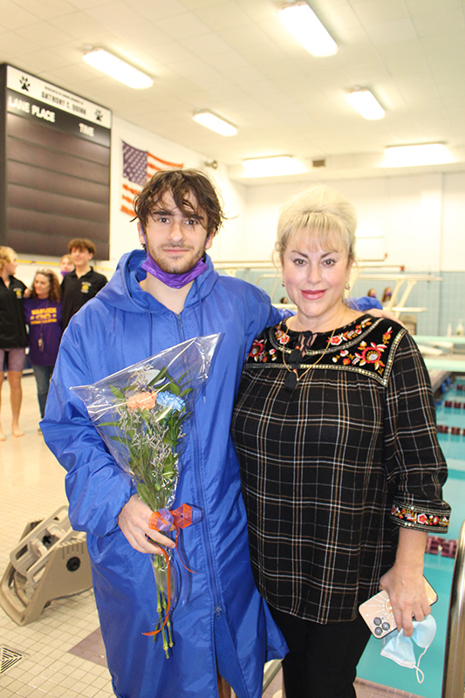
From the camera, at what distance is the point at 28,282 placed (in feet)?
25.7

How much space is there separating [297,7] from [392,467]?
577cm

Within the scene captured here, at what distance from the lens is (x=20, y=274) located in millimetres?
7695

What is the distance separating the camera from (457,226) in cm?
1180

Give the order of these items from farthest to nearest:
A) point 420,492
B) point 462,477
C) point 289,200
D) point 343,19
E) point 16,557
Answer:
point 343,19, point 462,477, point 16,557, point 289,200, point 420,492

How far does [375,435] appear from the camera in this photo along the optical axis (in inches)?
48.6

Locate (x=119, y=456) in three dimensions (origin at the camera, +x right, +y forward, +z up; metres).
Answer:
(-0.26, 1.24, -0.25)

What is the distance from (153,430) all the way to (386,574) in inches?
27.1

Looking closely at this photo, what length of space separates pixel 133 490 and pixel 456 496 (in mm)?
3694

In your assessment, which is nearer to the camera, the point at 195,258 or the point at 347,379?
the point at 347,379

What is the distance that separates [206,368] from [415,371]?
0.49m

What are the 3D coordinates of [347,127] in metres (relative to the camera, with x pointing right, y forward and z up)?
(2.11, 9.64, 4.05)

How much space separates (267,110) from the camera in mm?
8750

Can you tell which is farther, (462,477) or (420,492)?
(462,477)

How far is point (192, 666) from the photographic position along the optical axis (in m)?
1.32

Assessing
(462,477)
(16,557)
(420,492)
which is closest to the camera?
(420,492)

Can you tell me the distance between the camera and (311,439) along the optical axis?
125 centimetres

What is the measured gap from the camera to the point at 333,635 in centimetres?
129

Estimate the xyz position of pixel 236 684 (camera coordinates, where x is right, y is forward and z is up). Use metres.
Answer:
(0.01, 1.38, -0.88)

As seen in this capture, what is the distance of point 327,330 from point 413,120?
29.9ft

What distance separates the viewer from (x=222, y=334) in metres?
1.45

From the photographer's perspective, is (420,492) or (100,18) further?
(100,18)

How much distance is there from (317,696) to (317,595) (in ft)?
0.92
